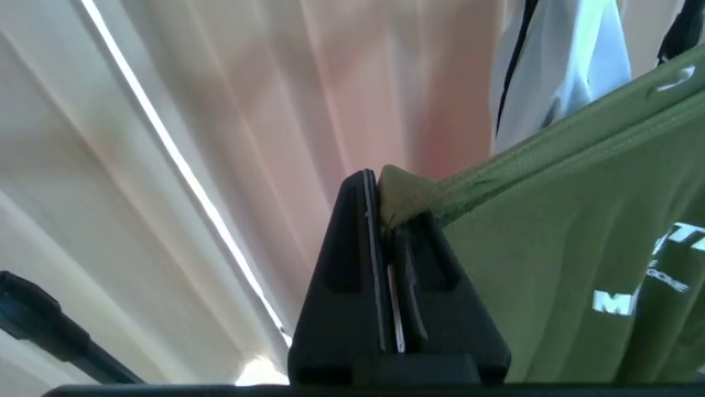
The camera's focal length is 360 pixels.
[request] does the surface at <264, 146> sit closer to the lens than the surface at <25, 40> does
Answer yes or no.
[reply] no
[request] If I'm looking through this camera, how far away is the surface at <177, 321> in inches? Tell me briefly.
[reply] The surface at <177, 321> sits 29.5 inches from the camera.
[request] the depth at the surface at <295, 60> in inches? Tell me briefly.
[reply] The depth of the surface at <295, 60> is 21.9 inches.
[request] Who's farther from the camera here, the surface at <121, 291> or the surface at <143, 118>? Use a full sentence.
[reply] Of the pair the surface at <121, 291> and the surface at <143, 118>, the one farther out is the surface at <121, 291>.
